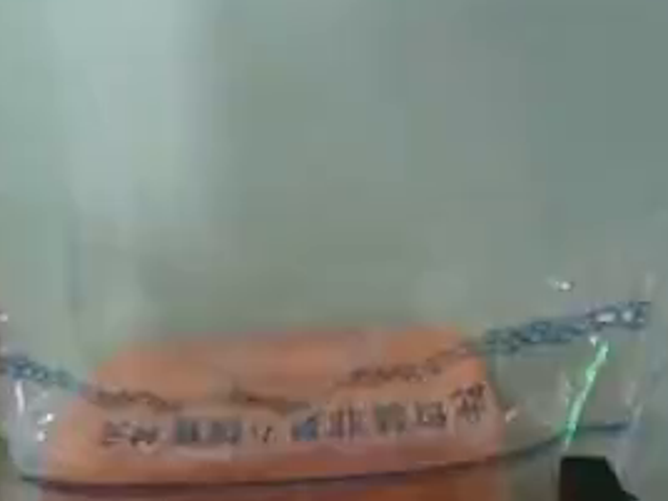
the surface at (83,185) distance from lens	185 millimeters
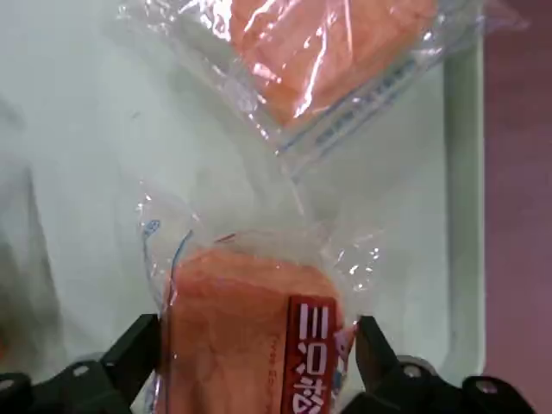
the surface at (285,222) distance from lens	176 millimeters
